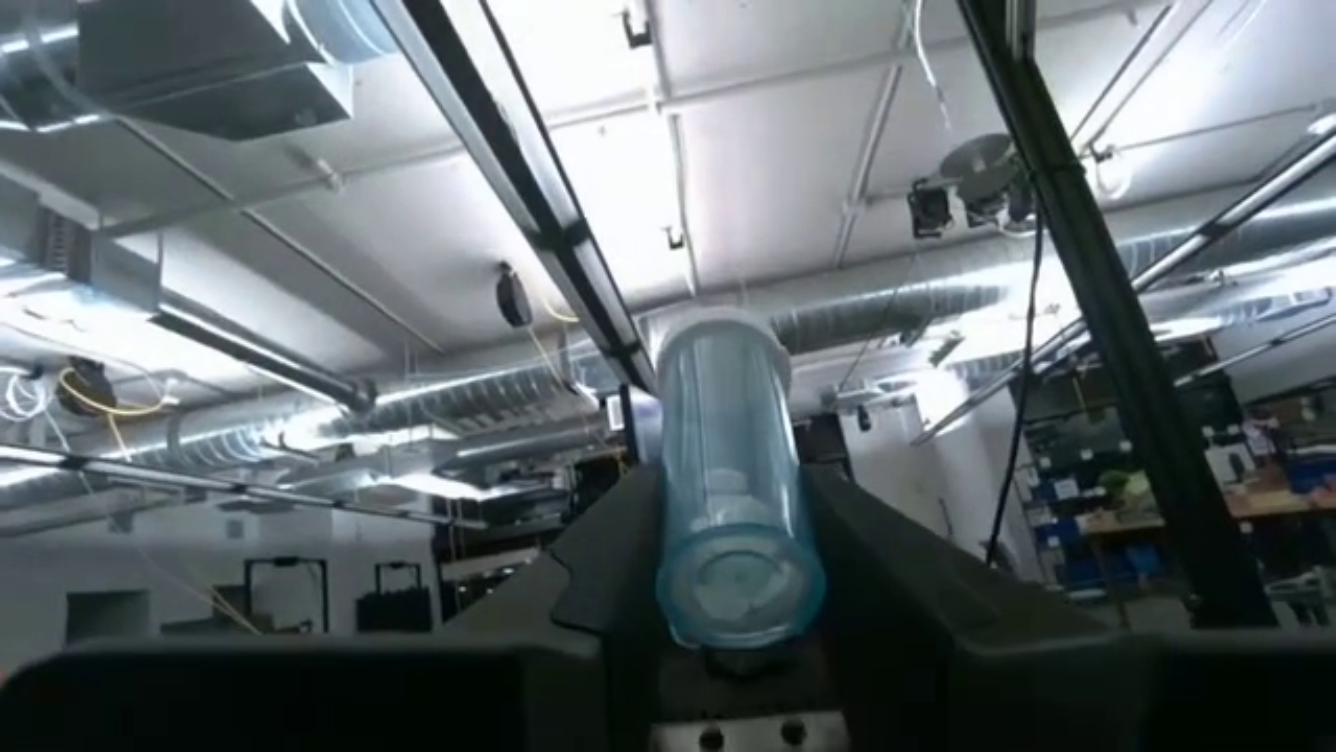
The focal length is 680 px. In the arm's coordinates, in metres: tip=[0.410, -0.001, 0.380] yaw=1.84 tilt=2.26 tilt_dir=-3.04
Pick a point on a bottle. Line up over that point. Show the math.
Bottle: pixel (725, 479)
Spot straight below the gripper: (735, 500)
Error right in the picture ≈ -0.003 m
Error up in the picture ≈ -0.018 m (measured parallel to the ground, though from here the point appears above the landing spot)
Picture right, in the arm's axes = (cos(yaw), sin(yaw)) = (cos(1.84), sin(1.84)) = (-0.266, 0.964)
Picture up, in the arm's axes = (-sin(yaw), cos(yaw)) = (-0.964, -0.266)
Move = error right · picture right + error up · picture up = -0.003 · (-0.266, 0.964) + (-0.018) · (-0.964, -0.266) = (0.018, 0.002) m
New position = tip + move = (0.410, -0.001) + (0.018, 0.002) = (0.428, 0.001) m
Length of the move = √(0.018² + 0.002²) = 0.018 m
Lined up to begin with (within 0.02 m)? 0.018 < 0.02, so yes
